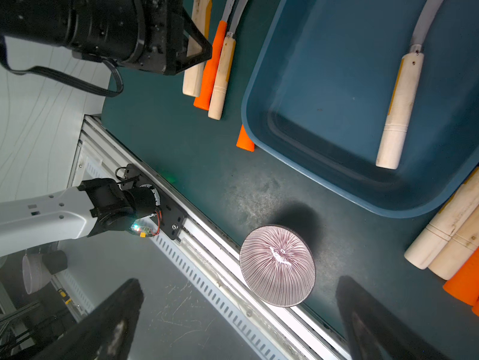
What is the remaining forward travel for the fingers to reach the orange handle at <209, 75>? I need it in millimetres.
328 mm in the pointing direction.
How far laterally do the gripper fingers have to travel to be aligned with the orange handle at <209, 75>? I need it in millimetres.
45 mm to the left, roughly.
